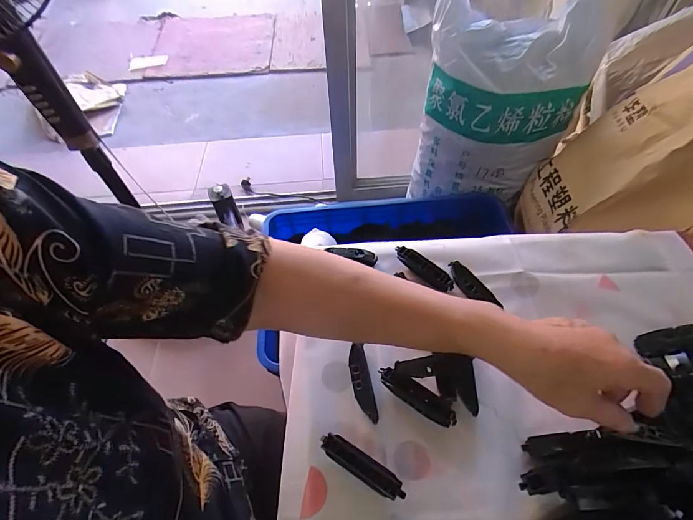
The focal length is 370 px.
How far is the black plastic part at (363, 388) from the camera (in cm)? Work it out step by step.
Endpoints: (357, 344), (374, 424)
Actual span ≈ 8.2 cm
Span in pixels = √((374 - 357)² + (424 - 344)²) = 82 px
Distance = focal length × actual span / span in pixels = 370 × 8.2 / 82 = 37.0 cm
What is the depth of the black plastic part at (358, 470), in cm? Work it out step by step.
Endpoints: (322, 436), (405, 497)
Actual span ≈ 9.1 cm
Span in pixels = √((405 - 322)² + (497 - 436)²) = 103 px
Distance = focal length × actual span / span in pixels = 370 × 9.1 / 103 = 32.7 cm
